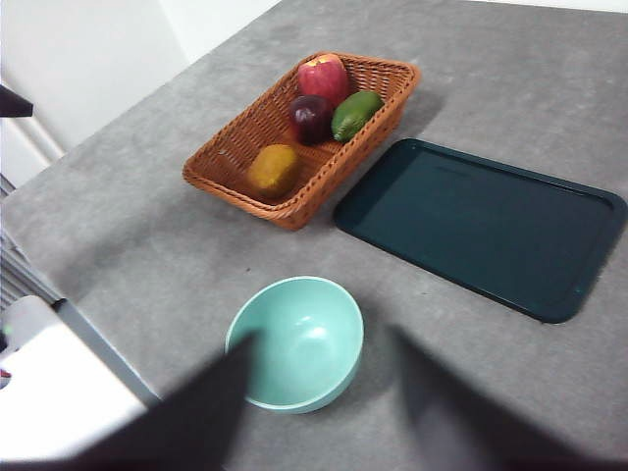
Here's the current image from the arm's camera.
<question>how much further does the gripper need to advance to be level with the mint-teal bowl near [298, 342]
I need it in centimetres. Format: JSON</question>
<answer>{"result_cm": 24.7}</answer>
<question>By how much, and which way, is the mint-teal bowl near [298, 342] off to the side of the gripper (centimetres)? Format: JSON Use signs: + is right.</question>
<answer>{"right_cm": -2.2}</answer>
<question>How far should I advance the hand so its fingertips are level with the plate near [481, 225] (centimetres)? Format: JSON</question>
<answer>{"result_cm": 32.4}</answer>
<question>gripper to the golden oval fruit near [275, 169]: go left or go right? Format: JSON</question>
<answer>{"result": "left"}</answer>
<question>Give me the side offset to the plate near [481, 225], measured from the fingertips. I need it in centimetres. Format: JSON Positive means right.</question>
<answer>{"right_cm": 16.4}</answer>
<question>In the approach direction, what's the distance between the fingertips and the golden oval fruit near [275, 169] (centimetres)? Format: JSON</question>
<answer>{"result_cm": 40.5}</answer>
